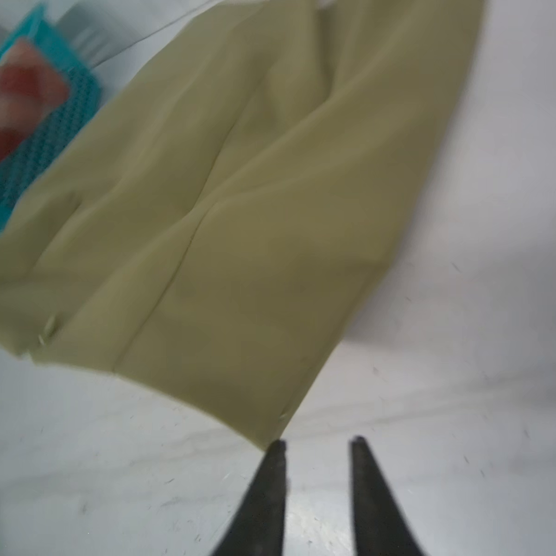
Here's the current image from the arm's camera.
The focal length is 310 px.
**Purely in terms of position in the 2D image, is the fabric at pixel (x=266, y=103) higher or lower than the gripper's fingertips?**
The fabric at pixel (x=266, y=103) is higher in the 2D image.

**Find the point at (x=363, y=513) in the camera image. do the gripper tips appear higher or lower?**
In the camera image, the gripper tips appear higher than the point at (x=363, y=513).

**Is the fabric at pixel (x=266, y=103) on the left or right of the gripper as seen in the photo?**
Left for the fabric at pixel (x=266, y=103).

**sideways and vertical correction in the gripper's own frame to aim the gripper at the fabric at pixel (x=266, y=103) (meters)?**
The gripper should go 0.037 meters to the left and 0.091 meters up.

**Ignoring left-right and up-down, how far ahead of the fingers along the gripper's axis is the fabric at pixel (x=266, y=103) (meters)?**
Approx. 0.228 meters.

